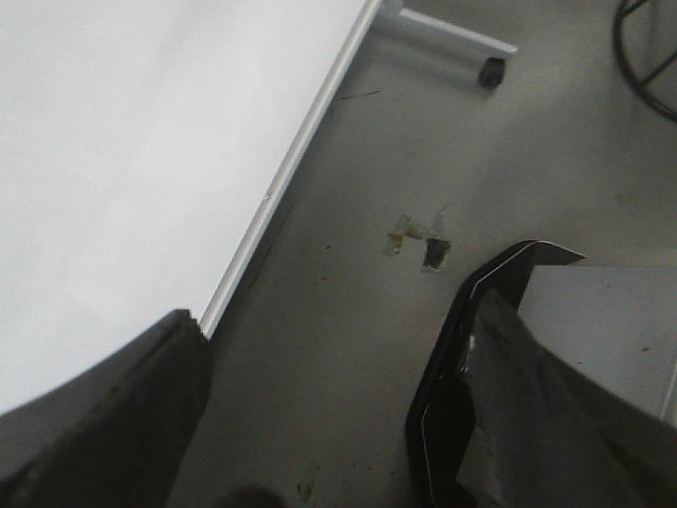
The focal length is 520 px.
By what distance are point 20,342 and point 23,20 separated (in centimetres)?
18.6

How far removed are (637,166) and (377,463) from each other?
810 millimetres

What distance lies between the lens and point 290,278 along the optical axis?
1088 millimetres

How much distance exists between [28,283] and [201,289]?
0.417ft

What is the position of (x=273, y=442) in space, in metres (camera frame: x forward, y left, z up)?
(1.012, 0.128, -0.412)

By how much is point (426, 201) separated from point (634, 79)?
1.769 feet

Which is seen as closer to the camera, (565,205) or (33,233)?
(33,233)

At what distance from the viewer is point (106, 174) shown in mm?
337

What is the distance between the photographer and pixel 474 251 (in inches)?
42.54

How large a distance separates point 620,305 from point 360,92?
750 millimetres

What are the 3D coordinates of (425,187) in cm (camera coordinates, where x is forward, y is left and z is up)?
(112.2, -18.7, 9.2)

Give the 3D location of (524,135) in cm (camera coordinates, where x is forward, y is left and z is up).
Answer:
(114.0, -40.4, 20.6)

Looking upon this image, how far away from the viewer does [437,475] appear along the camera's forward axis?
866mm

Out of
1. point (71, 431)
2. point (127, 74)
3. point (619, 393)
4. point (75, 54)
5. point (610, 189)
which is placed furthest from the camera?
point (610, 189)

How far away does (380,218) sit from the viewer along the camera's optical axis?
1110 mm

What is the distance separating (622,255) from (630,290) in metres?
0.481

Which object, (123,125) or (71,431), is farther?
(123,125)

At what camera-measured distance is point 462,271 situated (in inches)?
42.18

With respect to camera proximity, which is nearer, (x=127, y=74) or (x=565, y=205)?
(x=127, y=74)

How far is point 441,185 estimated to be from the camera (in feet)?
3.679

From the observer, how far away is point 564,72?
3.852 ft

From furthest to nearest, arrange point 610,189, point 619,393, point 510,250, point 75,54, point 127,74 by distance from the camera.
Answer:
point 610,189, point 510,250, point 619,393, point 127,74, point 75,54

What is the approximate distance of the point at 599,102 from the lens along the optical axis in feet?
3.775
